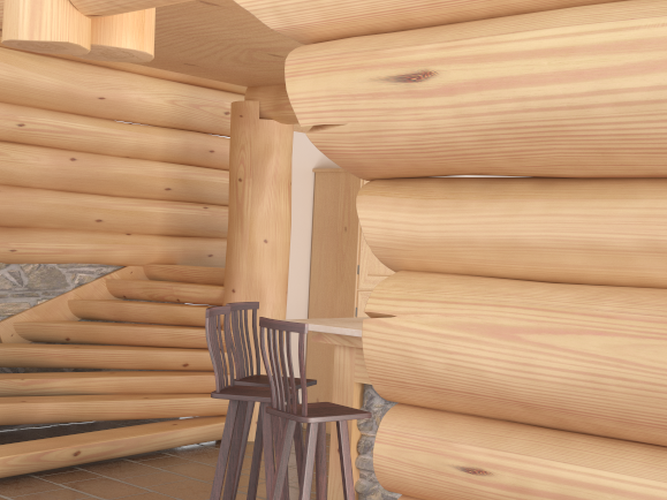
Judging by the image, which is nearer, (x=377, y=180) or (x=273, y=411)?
(x=377, y=180)

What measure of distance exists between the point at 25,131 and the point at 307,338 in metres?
3.04

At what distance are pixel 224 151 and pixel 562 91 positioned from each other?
7.56 m

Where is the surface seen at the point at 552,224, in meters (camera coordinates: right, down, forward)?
(0.67, -0.08, 3.07)

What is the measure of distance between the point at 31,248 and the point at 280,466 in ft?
14.2

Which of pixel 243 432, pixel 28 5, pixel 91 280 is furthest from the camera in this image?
pixel 91 280

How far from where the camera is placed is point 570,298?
9.74 feet

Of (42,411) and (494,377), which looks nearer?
(494,377)

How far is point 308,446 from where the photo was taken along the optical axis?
5104 mm

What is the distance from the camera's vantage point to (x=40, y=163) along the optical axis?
28.8ft

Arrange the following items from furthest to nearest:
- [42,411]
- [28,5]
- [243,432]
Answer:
[42,411], [243,432], [28,5]

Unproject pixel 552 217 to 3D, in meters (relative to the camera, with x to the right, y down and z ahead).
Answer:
(0.67, -0.10, 3.08)

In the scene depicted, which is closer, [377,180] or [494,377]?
[494,377]

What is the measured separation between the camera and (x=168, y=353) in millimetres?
8645

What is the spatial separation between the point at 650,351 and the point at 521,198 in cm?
69

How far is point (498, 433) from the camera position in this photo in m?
3.15

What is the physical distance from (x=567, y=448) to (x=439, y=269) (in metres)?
0.78

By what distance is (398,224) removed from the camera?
348 centimetres

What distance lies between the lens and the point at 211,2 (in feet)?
19.1

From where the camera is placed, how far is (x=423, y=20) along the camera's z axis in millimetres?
3492

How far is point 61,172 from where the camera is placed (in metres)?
8.90

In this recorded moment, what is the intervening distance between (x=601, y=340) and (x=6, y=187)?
6782 mm

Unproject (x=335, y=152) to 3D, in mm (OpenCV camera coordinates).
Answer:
(9, -340, 3584)
